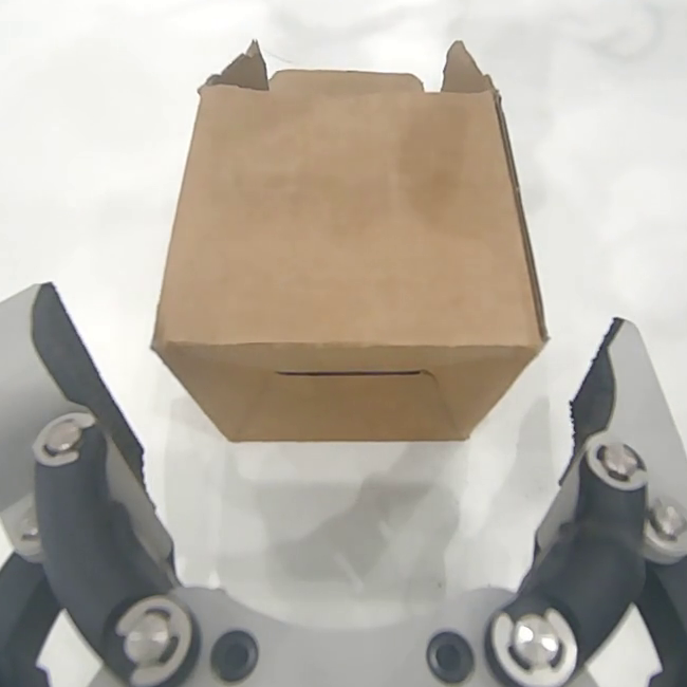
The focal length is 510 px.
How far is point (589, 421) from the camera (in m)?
0.100
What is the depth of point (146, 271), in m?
0.203
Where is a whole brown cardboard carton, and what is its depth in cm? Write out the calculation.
Location: (350, 270)
Edge pixels: (171, 242), (529, 241)
Size in pixels = √((529 − 171)² + (242 − 241)²) = 358 px
Actual size ≈ 7.9 cm
Depth = focal length × actual size ÷ size in pixels = 510 × 7.9 ÷ 358 = 11.3 cm
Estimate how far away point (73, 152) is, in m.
0.235
